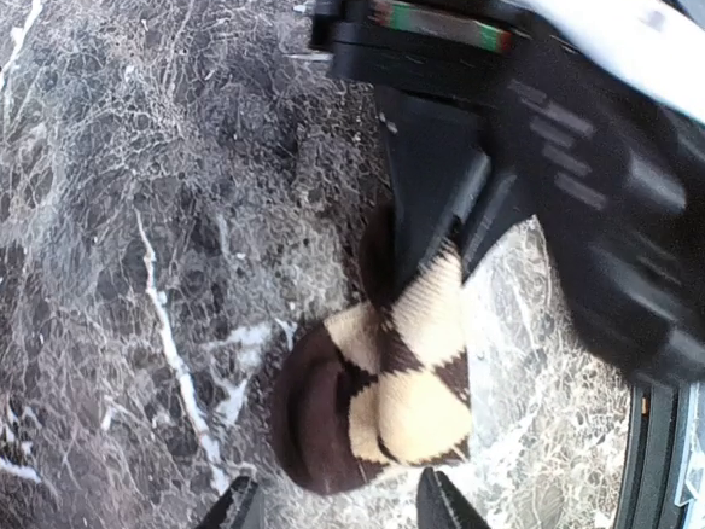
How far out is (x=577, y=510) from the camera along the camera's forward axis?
0.564 ft

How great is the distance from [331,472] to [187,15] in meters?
0.215

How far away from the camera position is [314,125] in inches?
6.71

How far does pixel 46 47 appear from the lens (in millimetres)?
153

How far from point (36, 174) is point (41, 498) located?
0.151 metres

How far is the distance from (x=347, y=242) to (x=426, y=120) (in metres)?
0.077

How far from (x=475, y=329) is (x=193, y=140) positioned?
14.4 centimetres

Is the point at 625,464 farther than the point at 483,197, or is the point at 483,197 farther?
the point at 625,464

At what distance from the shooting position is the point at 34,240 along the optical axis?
0.145 metres

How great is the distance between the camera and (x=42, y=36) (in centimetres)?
15.3

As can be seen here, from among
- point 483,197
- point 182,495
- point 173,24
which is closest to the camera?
point 483,197

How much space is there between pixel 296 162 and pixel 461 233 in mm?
78

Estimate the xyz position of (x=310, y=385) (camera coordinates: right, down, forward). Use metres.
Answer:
(-0.015, 0.044, 0.147)

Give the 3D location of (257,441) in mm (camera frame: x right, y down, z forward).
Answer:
(-37, 71, 152)

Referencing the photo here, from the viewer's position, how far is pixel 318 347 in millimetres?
154

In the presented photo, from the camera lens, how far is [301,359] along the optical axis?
15.2 cm

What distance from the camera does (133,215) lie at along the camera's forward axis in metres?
0.154

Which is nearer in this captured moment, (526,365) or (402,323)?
(402,323)

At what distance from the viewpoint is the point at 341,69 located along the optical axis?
88 mm

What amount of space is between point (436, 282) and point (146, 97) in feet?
0.480

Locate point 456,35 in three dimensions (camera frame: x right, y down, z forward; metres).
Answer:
(0.025, -0.053, 0.084)

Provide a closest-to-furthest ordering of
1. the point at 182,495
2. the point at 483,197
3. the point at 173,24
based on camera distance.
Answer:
the point at 483,197
the point at 182,495
the point at 173,24
